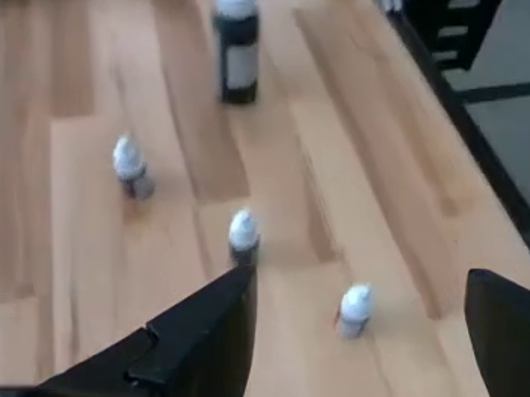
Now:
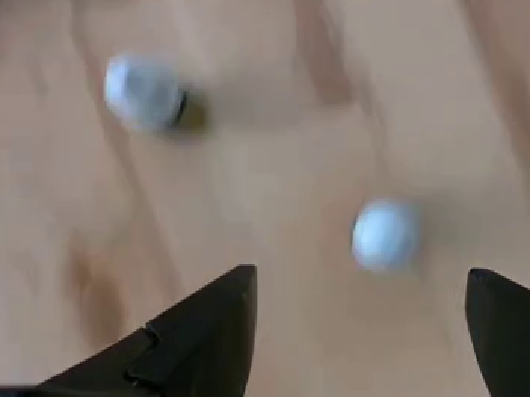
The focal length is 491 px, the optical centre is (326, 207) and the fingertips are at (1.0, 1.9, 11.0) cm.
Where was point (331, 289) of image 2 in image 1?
[323, 357]
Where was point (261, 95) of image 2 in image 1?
[289, 251]
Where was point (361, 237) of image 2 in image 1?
[345, 307]
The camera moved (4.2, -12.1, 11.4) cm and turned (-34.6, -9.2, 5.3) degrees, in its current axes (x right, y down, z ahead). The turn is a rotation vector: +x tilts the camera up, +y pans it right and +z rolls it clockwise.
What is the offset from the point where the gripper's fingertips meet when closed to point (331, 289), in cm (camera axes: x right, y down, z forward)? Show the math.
Same point in image 1: (323, 357)
Lens distortion: small
Corrected for the turn = (323, 357) rotated by (34.6, 9.2, -5.3) degrees = (405, 47)
Parallax in y = 47 - 289 = -242 px
Pixels from centre = 47 - 207 = -160 px
Depth = (focal length · move down - pixels from centre · move ahead) / parallax = (491 · (-12.1) - (-160) · 11.4) / (-242) = (-5941.1 - (-1824)) / (-242) = -4117.1 / (-242) = 17.0 cm
Right of the camera = (x - centre x) · depth / focal length = (331 - 326) · 17.0 / 491 = 0.2 cm
Down from the camera = (y - centre y) · depth / focal length = (289 - 207) · 17.0 / 491 = 2.8 cm
From the fingertips = (right, down, depth) - fingertips = (0.2, 2.8, 17.0) - (1.0, 1.9, 11.0) = (-0.8, 0.9, 6.0) cm
Between the fingers? no
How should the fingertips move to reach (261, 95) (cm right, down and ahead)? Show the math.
Same point in image 1: (289, 251)
Lens distortion: small
Corrected for the turn = (289, 251) rotated by (34.6, 9.2, -5.3) degrees = (360, -71)
Parallax in y = -71 - 95 = -166 px
Pixels from centre = -71 - 207 = -278 px
Depth = (focal length · move down - pixels from centre · move ahead) / parallax = (491 · (-12.1) - (-278) · 11.4) / (-166) = (-5941.1 - (-3169.2)) / (-166) = -2771.9 / (-166) = 16.7 cm
Right of the camera = (x - centre x) · depth / focal length = (261 - 326) · 16.7 / 491 = -2.2 cm
Down from the camera = (y - centre y) · depth / focal length = (95 - 207) · 16.7 / 491 = -3.8 cm
From the fingertips = (right, down, depth) - fingertips = (-2.2, -3.8, 16.7) - (1.0, 1.9, 11.0) = (-3.2, -5.7, 5.7) cm
Between the fingers? no
